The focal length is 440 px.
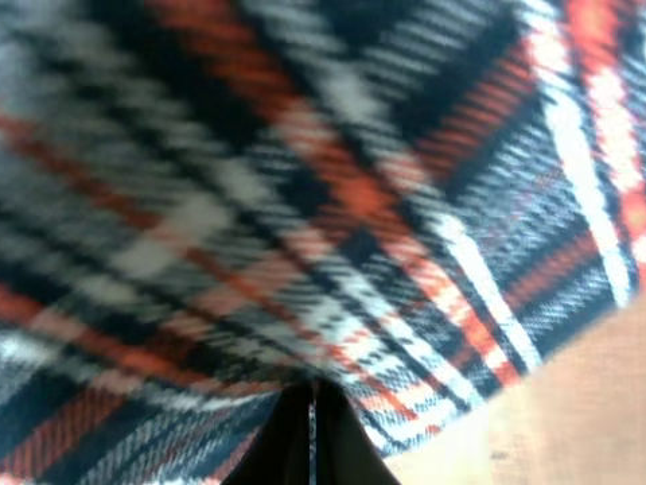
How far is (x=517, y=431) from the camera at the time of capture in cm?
16.3

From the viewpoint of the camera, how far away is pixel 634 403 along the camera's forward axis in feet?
0.560

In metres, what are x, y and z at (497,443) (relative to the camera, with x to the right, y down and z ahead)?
(0.066, 0.076, 0.164)

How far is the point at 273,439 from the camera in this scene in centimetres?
6.6

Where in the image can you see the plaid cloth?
(290, 202)

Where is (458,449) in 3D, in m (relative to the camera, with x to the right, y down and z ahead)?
(0.050, 0.076, 0.160)

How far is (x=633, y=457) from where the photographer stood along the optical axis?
189 mm

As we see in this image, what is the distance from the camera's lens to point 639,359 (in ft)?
0.521

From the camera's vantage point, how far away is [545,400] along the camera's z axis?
0.158m

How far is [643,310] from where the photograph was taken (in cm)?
14.7

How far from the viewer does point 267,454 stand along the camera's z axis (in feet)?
0.202
